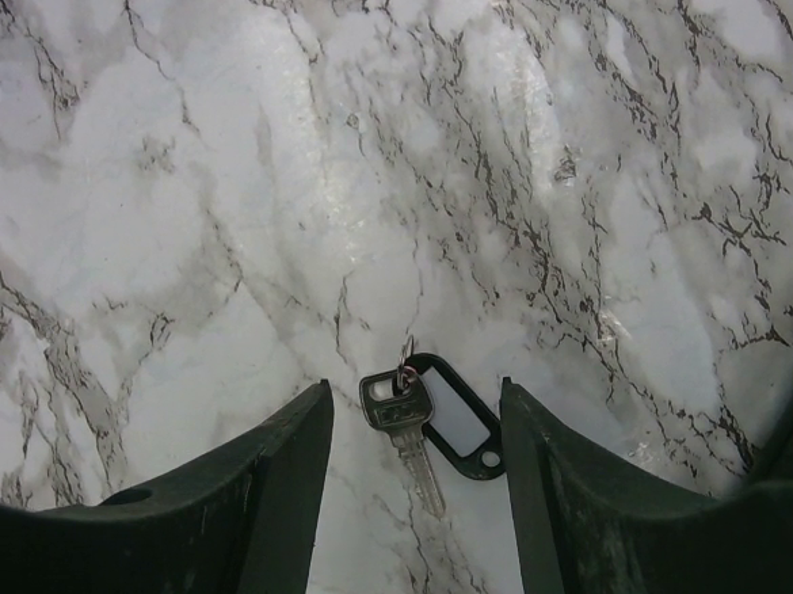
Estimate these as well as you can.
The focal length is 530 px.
Looking down the gripper's axis, the fingertips are behind the key by 0.011 m.
The off-center distance of the key from the gripper centerline is 0.007 m left.
